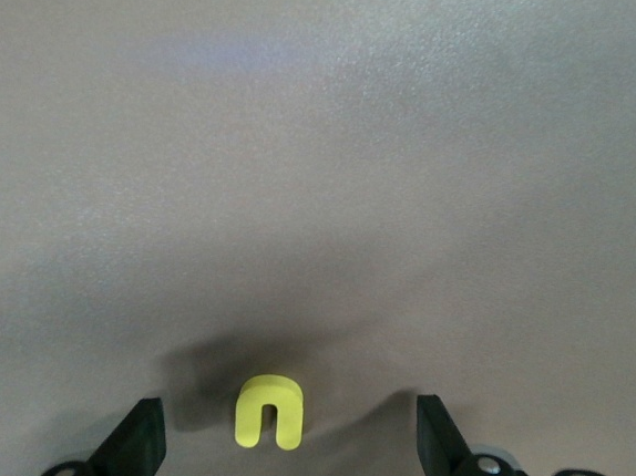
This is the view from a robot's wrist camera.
Input: Work out how far the surface at (619, 259) is from the camera's viewpoint. Use mm. Format: JSON
Output: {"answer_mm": 147}
Input: Work out how far the surface at (430, 90) is from the camera's viewpoint. Use mm. Format: JSON
Output: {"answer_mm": 138}
Input: Work out how far the surface at (433, 333) is from the camera's viewpoint. Use mm. Format: JSON
Output: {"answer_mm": 151}
Input: Work out how far the surface at (307, 320) is from the camera's viewpoint. Use mm. Format: JSON
Output: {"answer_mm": 149}
Input: Work out how far the surface at (171, 213) is from the camera's viewpoint. Use mm. Format: JSON
Output: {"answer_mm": 143}
